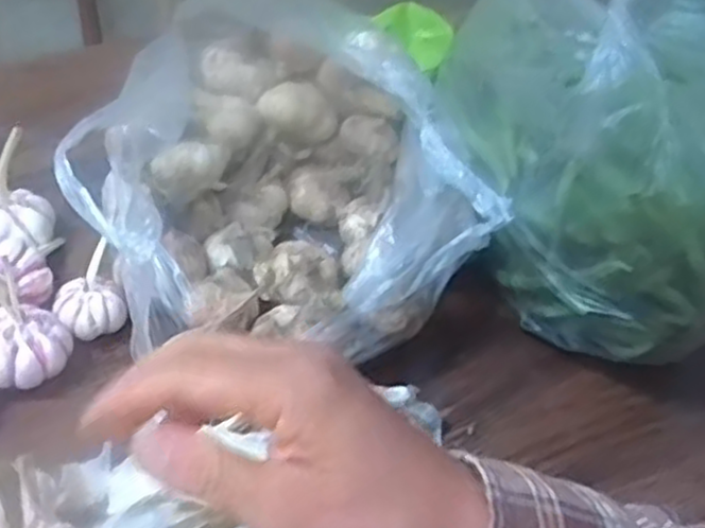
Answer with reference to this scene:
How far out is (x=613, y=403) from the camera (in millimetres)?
501

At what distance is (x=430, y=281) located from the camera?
47.6 cm

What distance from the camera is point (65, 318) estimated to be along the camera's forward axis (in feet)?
1.552

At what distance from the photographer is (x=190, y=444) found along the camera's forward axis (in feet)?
0.835

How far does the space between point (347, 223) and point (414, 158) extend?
0.297 feet

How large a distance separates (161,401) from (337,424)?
58mm

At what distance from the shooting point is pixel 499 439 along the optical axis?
0.482 meters

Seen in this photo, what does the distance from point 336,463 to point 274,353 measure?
4.1 cm

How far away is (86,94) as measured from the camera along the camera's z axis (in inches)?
30.17

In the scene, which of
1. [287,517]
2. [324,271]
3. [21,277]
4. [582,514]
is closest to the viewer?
[287,517]

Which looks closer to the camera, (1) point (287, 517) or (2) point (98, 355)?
(1) point (287, 517)

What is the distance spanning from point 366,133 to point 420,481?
323mm

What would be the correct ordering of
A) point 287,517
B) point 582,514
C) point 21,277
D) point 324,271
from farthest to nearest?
point 324,271, point 21,277, point 582,514, point 287,517

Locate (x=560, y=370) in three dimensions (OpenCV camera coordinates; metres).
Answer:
(0.129, 0.067, 0.525)

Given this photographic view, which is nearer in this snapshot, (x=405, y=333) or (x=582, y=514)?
(x=582, y=514)

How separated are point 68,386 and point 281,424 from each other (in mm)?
254

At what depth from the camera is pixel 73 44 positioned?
1.344 metres

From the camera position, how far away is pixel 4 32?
4.219ft

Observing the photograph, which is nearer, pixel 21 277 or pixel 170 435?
pixel 170 435

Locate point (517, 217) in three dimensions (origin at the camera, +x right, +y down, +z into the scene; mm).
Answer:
(90, -26, 458)

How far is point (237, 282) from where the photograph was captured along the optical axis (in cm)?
49.0

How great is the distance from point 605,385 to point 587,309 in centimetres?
7.6

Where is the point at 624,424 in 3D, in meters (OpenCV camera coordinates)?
(0.156, 0.094, 0.489)
